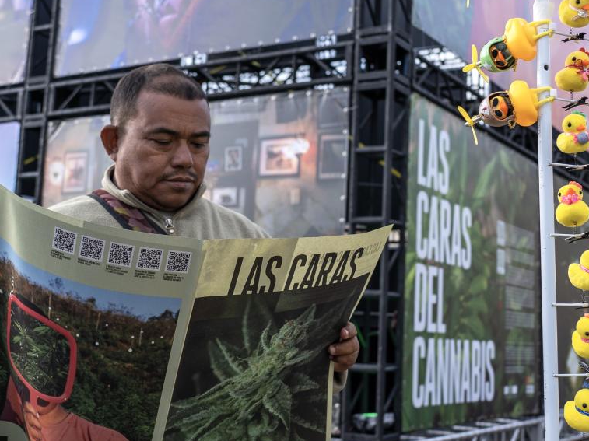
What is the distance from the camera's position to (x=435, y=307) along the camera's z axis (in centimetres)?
821

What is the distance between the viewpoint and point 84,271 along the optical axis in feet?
4.42

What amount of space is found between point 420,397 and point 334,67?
323 centimetres

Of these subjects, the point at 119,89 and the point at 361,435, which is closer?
the point at 119,89

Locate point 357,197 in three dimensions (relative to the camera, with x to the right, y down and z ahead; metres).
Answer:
(0.57, -0.21, 7.76)

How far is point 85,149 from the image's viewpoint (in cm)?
967

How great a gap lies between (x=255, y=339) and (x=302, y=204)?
6.42 m

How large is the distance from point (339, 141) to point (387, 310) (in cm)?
158

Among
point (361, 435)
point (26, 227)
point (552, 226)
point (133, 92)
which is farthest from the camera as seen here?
point (361, 435)

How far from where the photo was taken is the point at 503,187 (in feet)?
32.3

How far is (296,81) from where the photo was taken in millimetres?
8169

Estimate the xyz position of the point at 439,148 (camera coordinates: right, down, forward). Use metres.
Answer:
(1.43, -0.70, 8.42)

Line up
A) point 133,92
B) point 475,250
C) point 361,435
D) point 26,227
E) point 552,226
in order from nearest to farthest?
point 26,227 → point 133,92 → point 552,226 → point 361,435 → point 475,250

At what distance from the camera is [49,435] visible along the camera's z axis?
4.56ft

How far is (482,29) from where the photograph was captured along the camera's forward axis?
31.3ft

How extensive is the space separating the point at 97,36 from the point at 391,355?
197 inches

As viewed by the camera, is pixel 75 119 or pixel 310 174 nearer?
pixel 310 174

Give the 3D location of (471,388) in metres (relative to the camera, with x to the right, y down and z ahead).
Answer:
(1.83, 1.73, 8.95)

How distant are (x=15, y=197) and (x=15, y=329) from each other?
229 mm

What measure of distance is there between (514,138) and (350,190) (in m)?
4.08

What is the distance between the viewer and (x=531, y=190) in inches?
422

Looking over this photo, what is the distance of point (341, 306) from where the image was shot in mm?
1702

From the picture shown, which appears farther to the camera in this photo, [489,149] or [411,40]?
[489,149]
